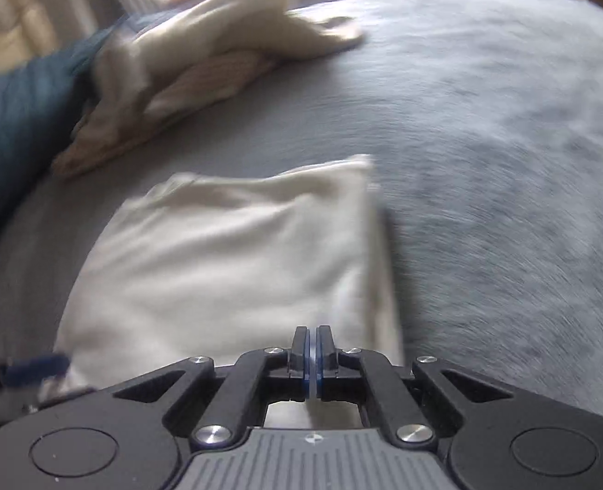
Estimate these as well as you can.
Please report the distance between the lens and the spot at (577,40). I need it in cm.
37.0cm
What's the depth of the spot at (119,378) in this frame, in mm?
171mm
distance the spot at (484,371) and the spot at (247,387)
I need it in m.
0.136m
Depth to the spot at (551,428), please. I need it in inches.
1.9in
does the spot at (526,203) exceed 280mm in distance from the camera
nope
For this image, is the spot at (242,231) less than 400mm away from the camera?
yep
